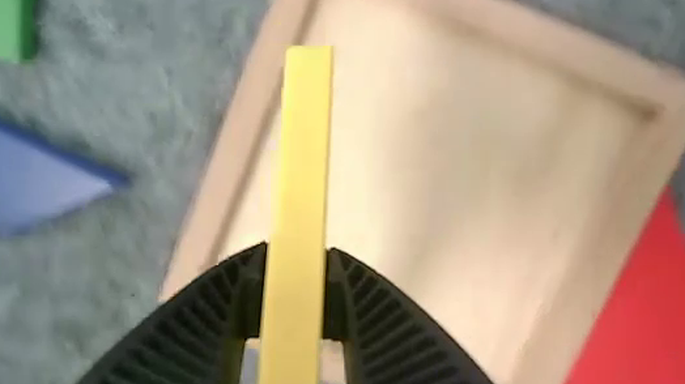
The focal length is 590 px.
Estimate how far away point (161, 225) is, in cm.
19.6
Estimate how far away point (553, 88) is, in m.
0.174
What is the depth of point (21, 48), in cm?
18.5
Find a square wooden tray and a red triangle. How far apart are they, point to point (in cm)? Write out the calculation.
Square wooden tray: pixel (507, 144), depth ~ 17.9 cm
Red triangle: pixel (652, 370), depth ~ 18.1 cm
Offset in the image plane ~ 8.2 cm
Depth offset = 18.1 - 17.9 = 0.2 cm
Distance = sqrt(offset in the image plane**2 + depth offset**2) = sqrt(8.2**2 + 0.2**2) = 8.2 cm
